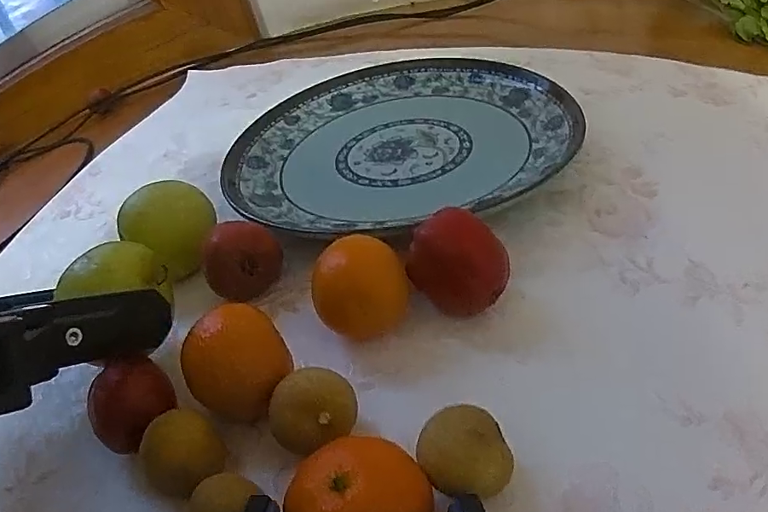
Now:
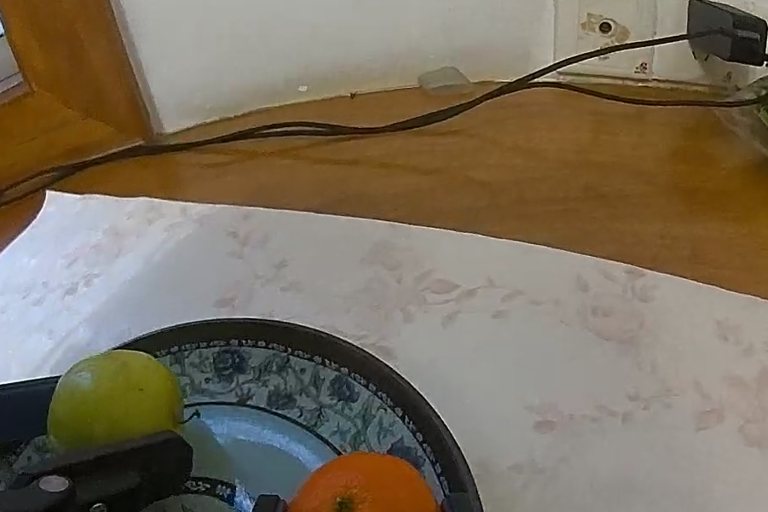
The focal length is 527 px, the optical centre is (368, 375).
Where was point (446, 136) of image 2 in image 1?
[487, 14]
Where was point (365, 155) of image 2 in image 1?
[435, 26]
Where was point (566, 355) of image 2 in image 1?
[586, 76]
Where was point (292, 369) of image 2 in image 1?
[440, 77]
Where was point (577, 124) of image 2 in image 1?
[573, 4]
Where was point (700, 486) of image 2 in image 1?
[674, 110]
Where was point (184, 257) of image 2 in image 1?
[333, 72]
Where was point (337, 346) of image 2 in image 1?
[464, 62]
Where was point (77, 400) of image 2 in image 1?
moved
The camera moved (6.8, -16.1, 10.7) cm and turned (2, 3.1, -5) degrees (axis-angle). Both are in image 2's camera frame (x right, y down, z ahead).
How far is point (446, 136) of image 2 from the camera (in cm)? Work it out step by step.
In image 1: (487, 14)
Lens distortion: too large to triangulate
Depth by eye ~ 31.0 cm
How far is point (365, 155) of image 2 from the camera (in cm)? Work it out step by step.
In image 1: (435, 26)
Lens distortion: too large to triangulate
Depth by eye ~ 30.7 cm
